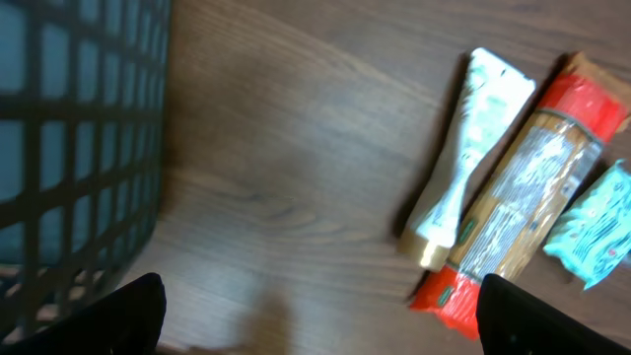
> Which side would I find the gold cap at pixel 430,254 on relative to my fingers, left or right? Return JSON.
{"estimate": "right"}
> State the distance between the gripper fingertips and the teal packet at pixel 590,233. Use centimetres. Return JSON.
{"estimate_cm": 38.1}
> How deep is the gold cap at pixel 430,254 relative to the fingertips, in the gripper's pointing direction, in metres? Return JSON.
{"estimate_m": 0.164}
